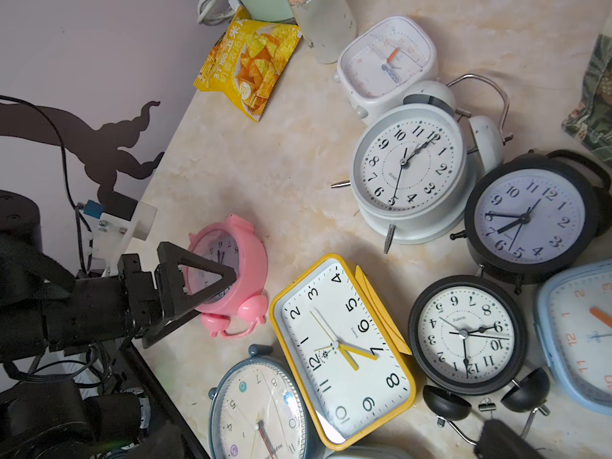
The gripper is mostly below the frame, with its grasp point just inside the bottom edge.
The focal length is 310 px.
lateral offset of the pink twin-bell alarm clock @ x=227, y=242 from the gripper fingers? Left 12.9cm.
how much further does the gripper need to advance to be level with the pink twin-bell alarm clock @ x=227, y=242 28.3cm.
from the fingertips, is the yellow rectangular clock @ x=343, y=344 under 13cm away
True or false? False.
